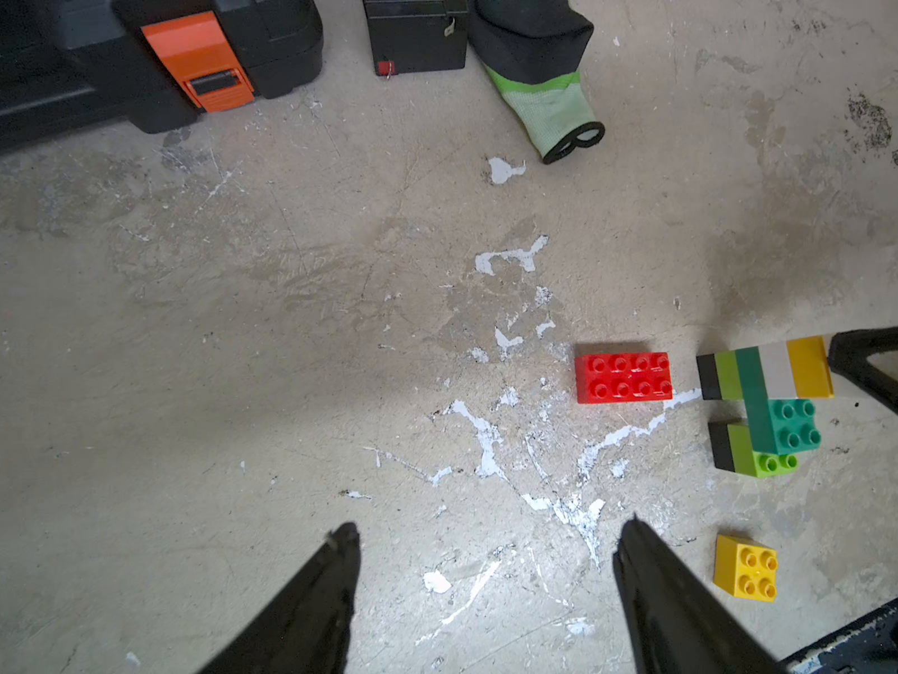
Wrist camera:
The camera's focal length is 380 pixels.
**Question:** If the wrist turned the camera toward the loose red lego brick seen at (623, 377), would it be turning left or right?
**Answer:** Right

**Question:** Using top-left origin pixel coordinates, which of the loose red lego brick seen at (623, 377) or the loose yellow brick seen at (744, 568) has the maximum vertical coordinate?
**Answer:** The loose yellow brick

